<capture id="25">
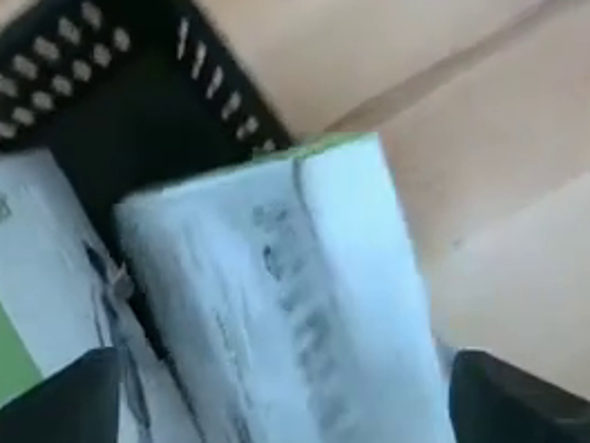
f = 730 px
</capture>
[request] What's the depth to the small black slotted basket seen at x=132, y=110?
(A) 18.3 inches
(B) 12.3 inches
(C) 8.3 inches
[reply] (C)
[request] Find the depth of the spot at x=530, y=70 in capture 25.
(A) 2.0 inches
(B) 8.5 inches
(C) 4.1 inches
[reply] (B)
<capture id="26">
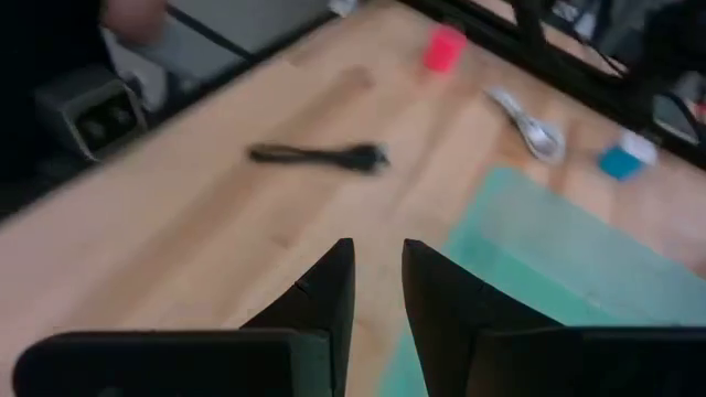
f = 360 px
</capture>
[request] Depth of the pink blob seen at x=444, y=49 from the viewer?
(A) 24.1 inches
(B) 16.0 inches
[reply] (B)
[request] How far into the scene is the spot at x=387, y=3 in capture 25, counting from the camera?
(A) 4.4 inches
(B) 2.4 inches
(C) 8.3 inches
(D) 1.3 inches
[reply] (C)
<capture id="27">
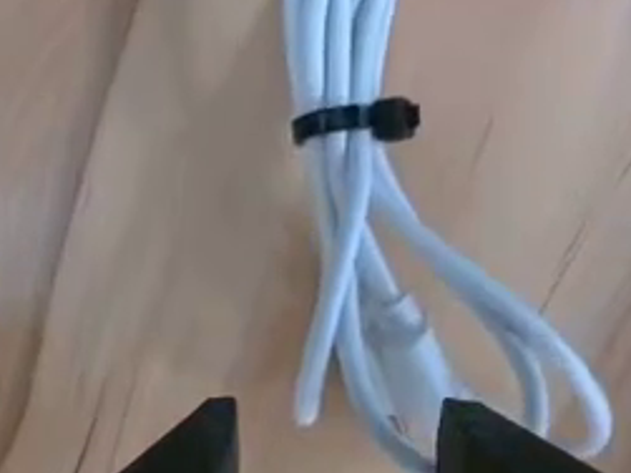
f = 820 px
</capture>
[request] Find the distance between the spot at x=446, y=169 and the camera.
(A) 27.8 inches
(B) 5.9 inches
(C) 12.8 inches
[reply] (B)
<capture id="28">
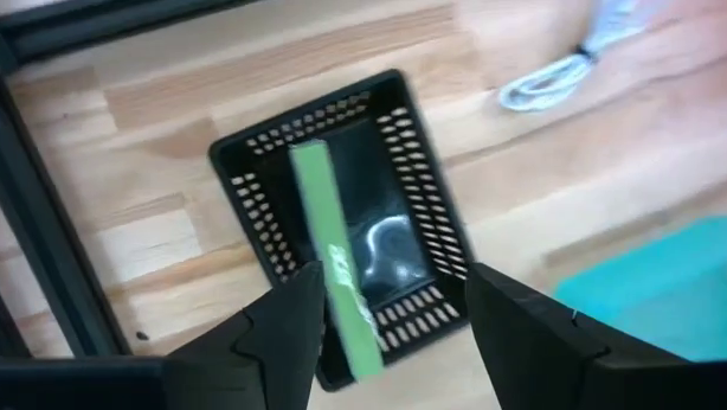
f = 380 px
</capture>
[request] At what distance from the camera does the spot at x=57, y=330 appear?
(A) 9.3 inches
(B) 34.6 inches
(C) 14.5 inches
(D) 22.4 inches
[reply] (A)
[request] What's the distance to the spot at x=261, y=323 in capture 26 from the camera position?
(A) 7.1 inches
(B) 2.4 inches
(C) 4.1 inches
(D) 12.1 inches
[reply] (B)
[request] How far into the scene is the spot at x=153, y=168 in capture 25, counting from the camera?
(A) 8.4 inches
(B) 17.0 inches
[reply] (A)
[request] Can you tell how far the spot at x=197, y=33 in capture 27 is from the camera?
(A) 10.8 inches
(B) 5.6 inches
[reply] (B)
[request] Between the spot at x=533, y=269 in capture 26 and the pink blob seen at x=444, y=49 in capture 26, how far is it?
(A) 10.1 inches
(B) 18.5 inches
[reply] (A)
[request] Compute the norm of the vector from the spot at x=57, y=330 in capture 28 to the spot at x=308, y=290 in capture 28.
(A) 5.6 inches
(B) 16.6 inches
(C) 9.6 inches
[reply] (C)
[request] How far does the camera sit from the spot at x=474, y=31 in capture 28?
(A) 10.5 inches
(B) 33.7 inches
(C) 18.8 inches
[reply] (A)
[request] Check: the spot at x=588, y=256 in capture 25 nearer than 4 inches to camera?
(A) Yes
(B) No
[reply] (B)
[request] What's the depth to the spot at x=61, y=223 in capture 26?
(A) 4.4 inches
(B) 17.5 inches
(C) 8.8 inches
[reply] (C)
